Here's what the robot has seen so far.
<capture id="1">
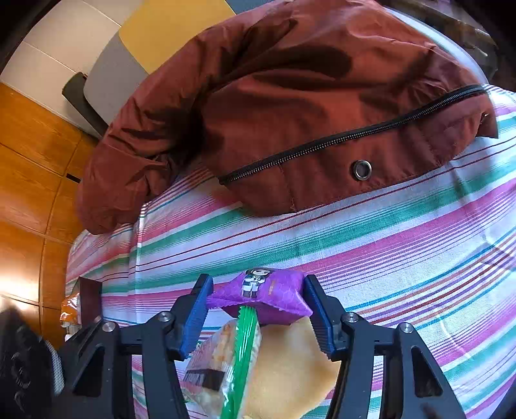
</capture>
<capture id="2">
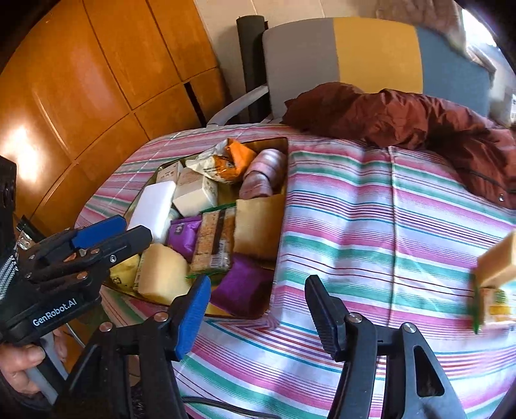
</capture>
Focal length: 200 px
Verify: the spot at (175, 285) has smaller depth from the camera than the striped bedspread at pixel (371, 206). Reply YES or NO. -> YES
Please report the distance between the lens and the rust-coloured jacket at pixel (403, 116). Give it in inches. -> Approximately 9.1 inches.
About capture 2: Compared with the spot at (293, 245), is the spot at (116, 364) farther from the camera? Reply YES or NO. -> NO
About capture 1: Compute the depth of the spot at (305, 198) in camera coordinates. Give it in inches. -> I'd estimate 5.4 inches.
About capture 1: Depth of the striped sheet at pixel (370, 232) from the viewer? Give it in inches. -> It's about 4.8 inches away.
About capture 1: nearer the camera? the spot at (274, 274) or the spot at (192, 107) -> That would be the spot at (274, 274).
